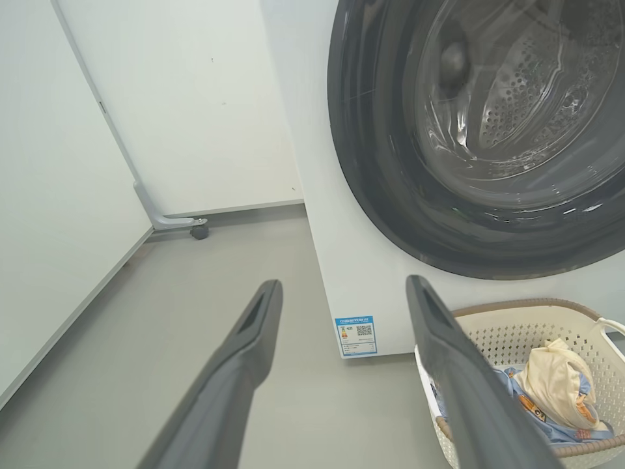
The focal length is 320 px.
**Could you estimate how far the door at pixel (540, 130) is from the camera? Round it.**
~40cm

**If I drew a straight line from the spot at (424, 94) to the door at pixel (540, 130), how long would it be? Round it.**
~18cm

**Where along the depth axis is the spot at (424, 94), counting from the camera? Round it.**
~37cm

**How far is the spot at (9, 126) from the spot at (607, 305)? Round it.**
~119cm

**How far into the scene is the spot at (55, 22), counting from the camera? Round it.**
~82cm

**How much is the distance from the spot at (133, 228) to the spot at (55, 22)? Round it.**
~55cm

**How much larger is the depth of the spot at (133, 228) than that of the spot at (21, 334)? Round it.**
~36cm

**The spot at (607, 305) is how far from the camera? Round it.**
~48cm

